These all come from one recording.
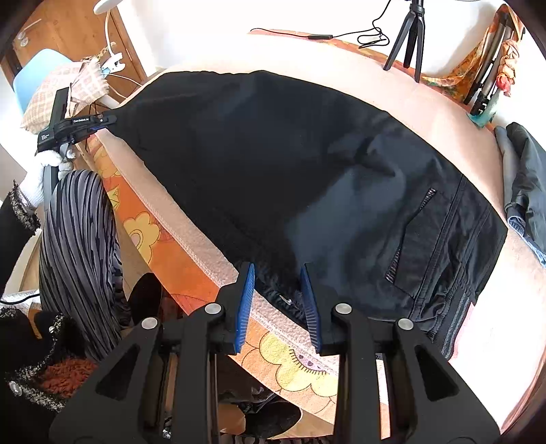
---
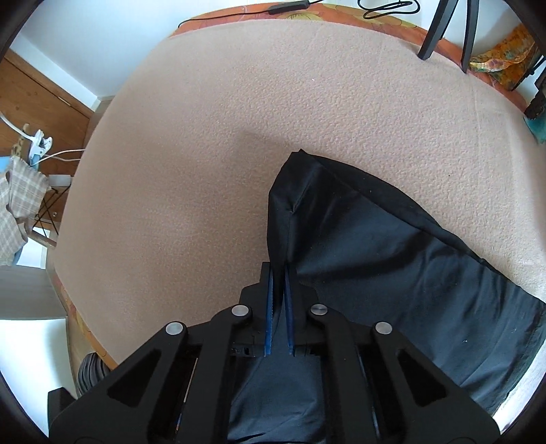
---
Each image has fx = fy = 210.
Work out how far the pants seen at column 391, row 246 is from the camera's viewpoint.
about 0.129 m
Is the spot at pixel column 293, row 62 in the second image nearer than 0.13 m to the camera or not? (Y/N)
N
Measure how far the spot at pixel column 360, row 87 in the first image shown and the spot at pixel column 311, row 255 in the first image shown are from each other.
about 0.304 m
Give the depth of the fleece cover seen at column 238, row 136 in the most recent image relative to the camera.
about 0.179 m
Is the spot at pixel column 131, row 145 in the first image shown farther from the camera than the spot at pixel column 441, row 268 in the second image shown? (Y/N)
Y
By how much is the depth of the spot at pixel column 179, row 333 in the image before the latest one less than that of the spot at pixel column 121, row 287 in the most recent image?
0.111 m
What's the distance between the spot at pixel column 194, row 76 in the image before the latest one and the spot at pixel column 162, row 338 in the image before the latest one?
about 0.443 m
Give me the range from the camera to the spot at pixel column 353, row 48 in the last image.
about 0.176 m
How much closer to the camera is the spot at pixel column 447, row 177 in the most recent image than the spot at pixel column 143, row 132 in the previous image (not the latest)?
0.136 m
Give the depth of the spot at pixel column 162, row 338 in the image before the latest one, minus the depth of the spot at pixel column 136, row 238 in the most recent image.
-0.121 m
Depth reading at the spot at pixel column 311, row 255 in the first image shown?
about 0.165 m
